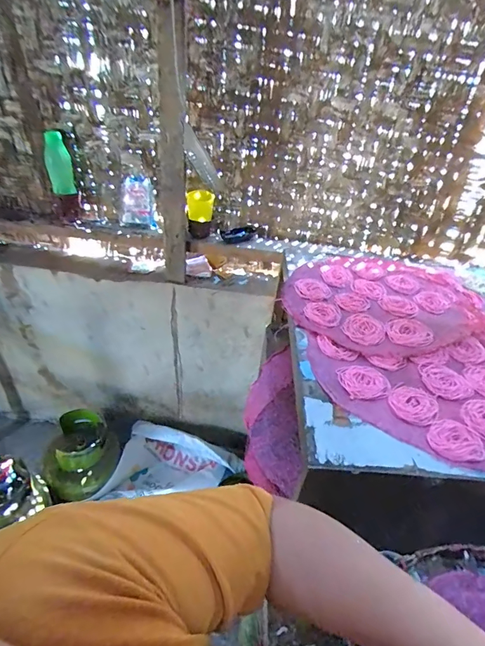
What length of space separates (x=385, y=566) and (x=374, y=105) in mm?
1089

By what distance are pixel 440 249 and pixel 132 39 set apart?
3.314 ft

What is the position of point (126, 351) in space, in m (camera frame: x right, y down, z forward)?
(-0.407, 0.101, 1.394)

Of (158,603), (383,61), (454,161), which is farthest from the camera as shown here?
(454,161)

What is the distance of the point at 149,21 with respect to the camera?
0.92 metres

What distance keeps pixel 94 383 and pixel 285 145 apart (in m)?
1.05

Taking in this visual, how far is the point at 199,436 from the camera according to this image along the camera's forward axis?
4.933 feet

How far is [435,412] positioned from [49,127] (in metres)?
1.14

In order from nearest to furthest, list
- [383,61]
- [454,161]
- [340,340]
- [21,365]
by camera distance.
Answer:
[340,340]
[383,61]
[454,161]
[21,365]

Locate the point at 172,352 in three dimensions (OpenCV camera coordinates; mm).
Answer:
(-245, 103, 1387)

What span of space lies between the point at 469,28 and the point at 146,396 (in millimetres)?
1437

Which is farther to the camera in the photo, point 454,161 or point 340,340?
point 454,161

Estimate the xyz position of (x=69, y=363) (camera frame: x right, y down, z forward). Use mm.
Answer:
(-618, 146, 1419)

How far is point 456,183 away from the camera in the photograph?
3.686 ft

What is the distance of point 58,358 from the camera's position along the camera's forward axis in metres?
1.41

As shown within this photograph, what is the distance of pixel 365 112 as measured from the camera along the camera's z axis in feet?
3.45

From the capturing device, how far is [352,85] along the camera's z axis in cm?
101.9

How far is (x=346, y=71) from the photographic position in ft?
3.28

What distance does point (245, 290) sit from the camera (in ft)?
3.97

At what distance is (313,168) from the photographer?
1142mm

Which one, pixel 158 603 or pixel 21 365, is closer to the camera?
pixel 158 603

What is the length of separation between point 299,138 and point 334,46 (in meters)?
0.22

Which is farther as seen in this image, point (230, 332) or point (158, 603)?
point (230, 332)
